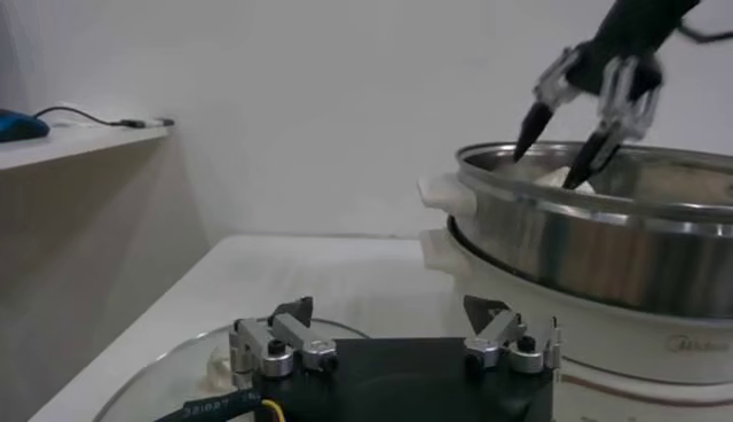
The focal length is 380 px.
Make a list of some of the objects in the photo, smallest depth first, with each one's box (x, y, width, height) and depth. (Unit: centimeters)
1. metal steamer pot: [449, 142, 284, 177], 22.6 cm
2. white electric cooker: [419, 175, 314, 247], 26.4 cm
3. blue computer mouse: [0, 109, 50, 34], 45.9 cm

